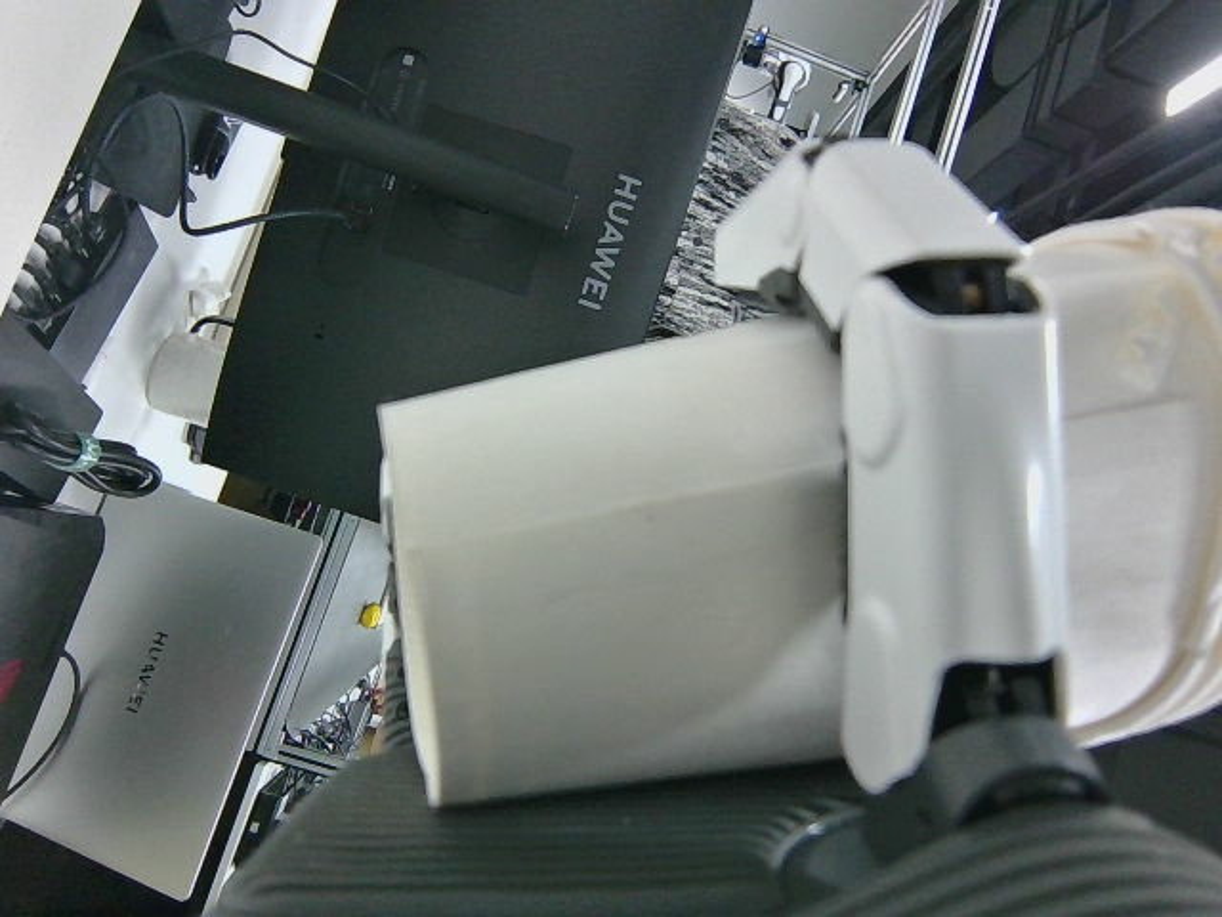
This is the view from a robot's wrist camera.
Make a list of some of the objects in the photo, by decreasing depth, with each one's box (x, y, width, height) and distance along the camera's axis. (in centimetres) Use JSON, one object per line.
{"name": "silver laptop", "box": [0, 487, 323, 413], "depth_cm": 77.4}
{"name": "black computer monitor", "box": [204, 0, 546, 518], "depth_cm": 68.5}
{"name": "coiled black cable", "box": [0, 401, 162, 96], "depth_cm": 62.5}

